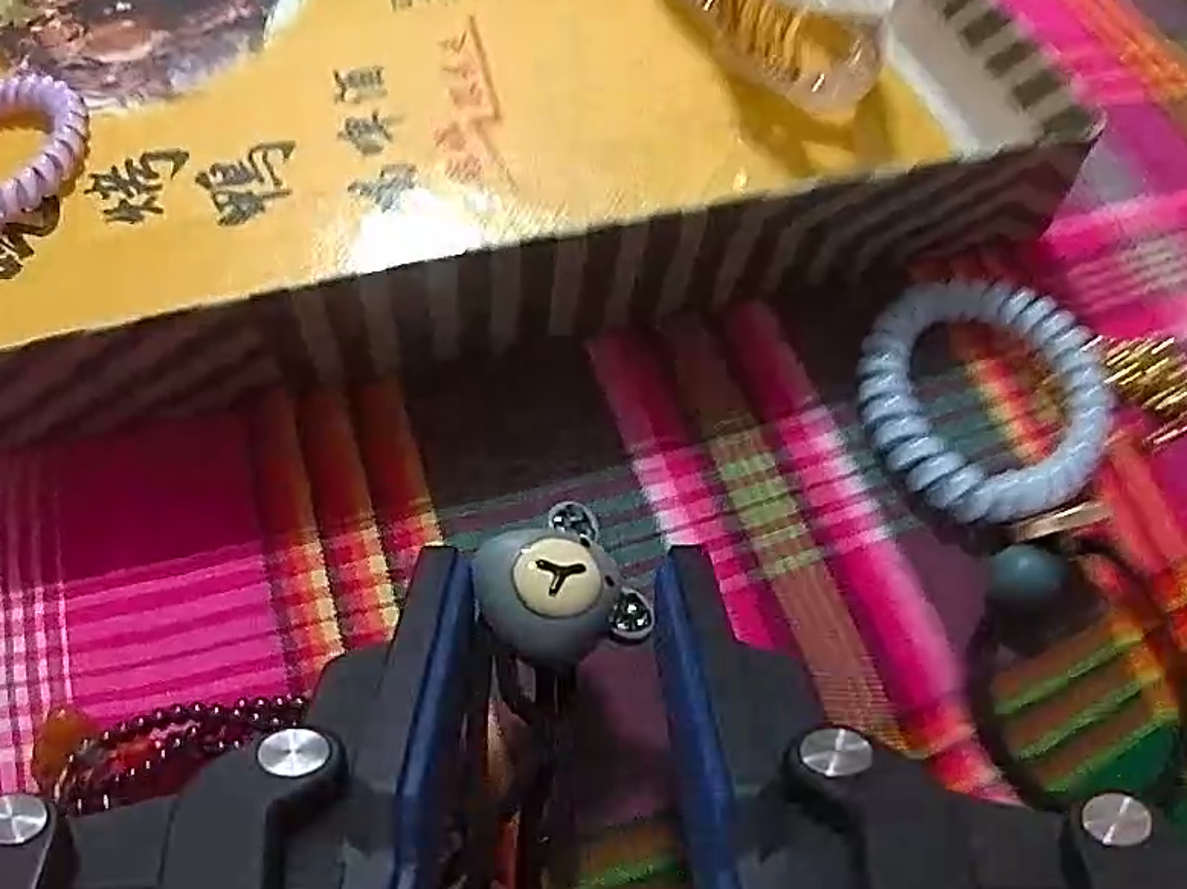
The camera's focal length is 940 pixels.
Input: Is the round grey bear charm closer to the camera than the yellow printed food flyer? Answer closer if so, farther if not.
Output: Closer.
Input: left or right: which way should the yellow printed food flyer move to be centred horizontally in the shot?
Output: Right.
Input: Check this for me: is the round grey bear charm wider than 2 in? Return a boolean.
Output: False
Input: As seen in the frame, should the round grey bear charm be carried up or down to reach the yellow printed food flyer?
Output: Up.
